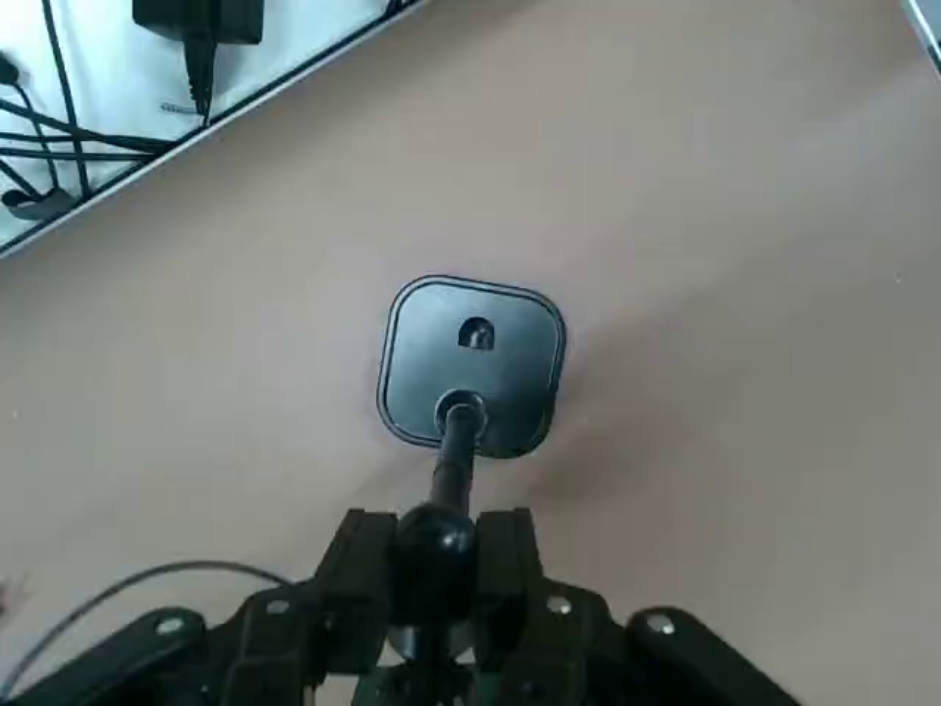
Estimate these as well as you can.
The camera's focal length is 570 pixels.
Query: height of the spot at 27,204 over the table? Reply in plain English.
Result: Relative to the table, the height of the spot at 27,204 is 0.0 cm.
